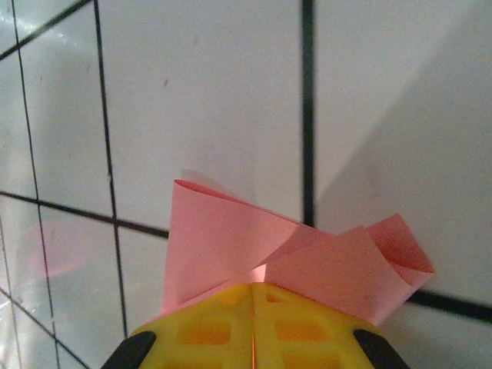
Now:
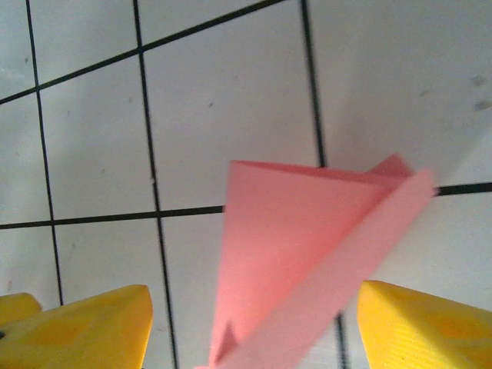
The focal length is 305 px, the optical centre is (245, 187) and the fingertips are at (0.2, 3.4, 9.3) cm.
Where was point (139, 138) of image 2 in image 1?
[97, 120]
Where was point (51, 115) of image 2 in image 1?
[30, 78]
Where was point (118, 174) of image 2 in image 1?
[82, 162]
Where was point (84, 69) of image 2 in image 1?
[52, 21]
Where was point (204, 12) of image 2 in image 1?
out of view
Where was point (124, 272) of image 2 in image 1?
[90, 276]
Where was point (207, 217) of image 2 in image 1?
[155, 238]
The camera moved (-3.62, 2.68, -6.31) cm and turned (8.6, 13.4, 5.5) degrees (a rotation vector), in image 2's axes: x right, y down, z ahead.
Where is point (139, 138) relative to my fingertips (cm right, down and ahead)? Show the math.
Match in image 1: (97, 120)
Lens distortion: small
Without the rotation = (97, 120) rotated by (-8.6, -13.4, -5.5) degrees = (-5, 180)
Shift in x = -5 - 139 = -144 px
Pixels from centre = -5 - 245 = -250 px
Depth = (focal length * move right - pixels from centre * move ahead) / shift = (305 * (-3.62) - (-250) * (-6.31)) / (-144) = (-1104.1 - 1577.5) / (-144) = -2681.6 / (-144) = 18.6 cm
Right of the camera = (x - centre x) * depth / focal length = (139 - 245) * 18.6 / 305 = -6.5 cm
Down from the camera = (y - centre y) * depth / focal length = (138 - 187) * 18.6 / 305 = -3.0 cm
Offset = (right, down, depth) - fingertips = (-6.5, -3.0, 18.6) - (0.2, 3.4, 9.3) = (-6.7, -6.4, 9.3) cm
If I closed now, would that point be between the fingertips? no
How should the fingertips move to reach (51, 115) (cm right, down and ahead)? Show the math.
Match in image 1: (30, 78)
Lens distortion: small
Without the rotation = (30, 78) rotated by (-8.6, -13.4, -5.5) degrees = (-97, 137)
Shift in x = -97 - 51 = -148 px
Pixels from centre = -97 - 245 = -342 px
Depth = (focal length * move right - pixels from centre * move ahead) / shift = (305 * (-3.62) - (-342) * (-6.31)) / (-148) = (-1104.1 - 2158.02) / (-148) = -3262.12 / (-148) = 22.0 cm
Right of the camera ~ -14.2 cm
Down from the camera ~ -5.3 cm
Offset = (right, down, depth) - fingertips = (-14.2, -5.3, 22.0) - (0.2, 3.4, 9.3) = (-14.4, -8.7, 12.7) cm
If I closed now, would that point be between the fingertips? no
